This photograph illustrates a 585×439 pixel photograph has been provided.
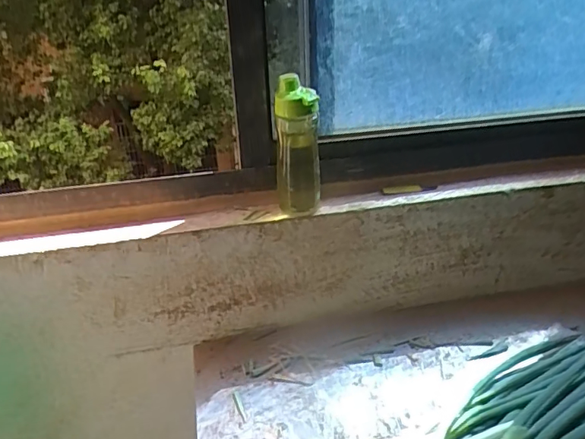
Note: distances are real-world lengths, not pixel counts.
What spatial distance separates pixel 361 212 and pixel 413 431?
13.78 inches

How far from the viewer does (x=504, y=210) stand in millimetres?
900

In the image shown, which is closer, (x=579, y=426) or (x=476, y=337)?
(x=579, y=426)

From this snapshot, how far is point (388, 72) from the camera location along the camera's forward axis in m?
0.858

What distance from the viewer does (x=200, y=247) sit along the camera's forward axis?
82.1cm

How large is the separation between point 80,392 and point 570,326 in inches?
35.29

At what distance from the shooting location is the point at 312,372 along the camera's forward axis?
818 millimetres

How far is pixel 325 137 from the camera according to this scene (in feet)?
2.858

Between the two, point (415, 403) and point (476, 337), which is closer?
point (415, 403)

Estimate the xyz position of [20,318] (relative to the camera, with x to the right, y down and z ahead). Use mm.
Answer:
(-448, 164, 818)

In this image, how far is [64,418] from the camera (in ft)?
3.027

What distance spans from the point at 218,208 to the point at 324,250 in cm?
20.0

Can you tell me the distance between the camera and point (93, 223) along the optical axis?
0.855m

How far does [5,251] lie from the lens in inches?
30.52

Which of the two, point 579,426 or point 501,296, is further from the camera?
point 501,296

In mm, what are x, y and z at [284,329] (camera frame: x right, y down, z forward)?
(-15, 210, 949)

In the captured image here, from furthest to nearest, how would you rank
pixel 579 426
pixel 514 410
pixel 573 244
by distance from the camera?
pixel 573 244
pixel 514 410
pixel 579 426

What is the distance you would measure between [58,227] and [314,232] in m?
0.431

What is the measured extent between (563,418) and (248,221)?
52.0 centimetres

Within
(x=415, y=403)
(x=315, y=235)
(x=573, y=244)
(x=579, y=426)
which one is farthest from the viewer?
(x=573, y=244)

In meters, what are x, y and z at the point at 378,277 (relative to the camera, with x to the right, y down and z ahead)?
(0.160, 0.108, 0.920)

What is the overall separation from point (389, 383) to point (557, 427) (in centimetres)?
27.0

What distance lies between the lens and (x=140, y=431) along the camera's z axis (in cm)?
97.8
